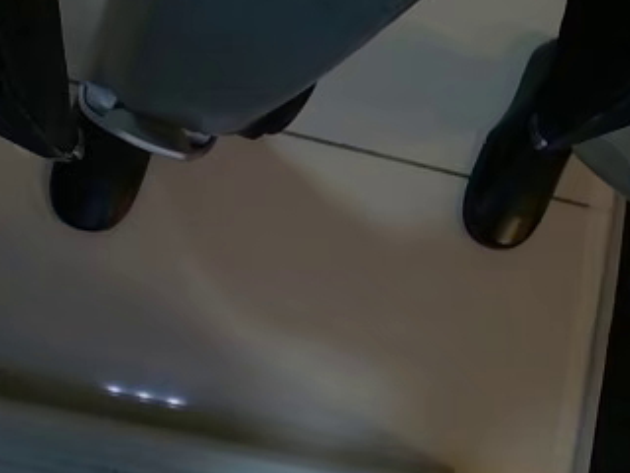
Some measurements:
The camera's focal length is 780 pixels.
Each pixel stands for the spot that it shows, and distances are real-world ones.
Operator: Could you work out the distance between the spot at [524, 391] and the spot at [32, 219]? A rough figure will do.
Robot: 42 cm
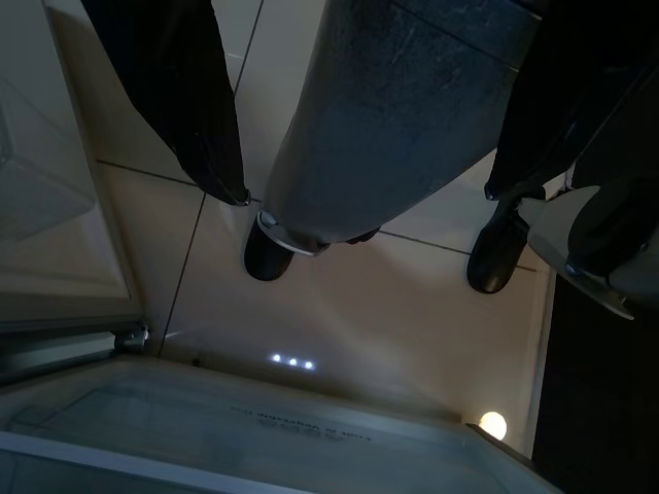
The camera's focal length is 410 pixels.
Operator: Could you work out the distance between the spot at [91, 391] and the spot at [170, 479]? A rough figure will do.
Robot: 18 cm
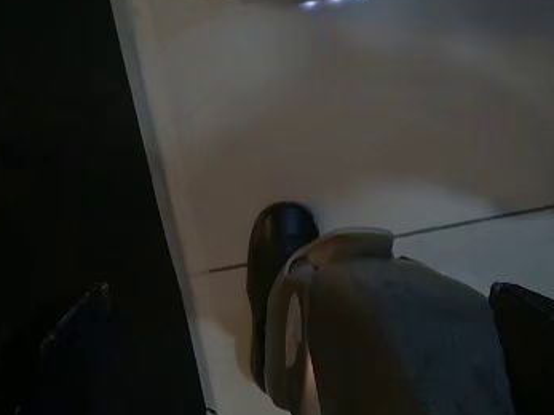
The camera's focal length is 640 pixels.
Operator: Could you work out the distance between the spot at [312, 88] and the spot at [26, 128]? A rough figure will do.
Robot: 26 cm
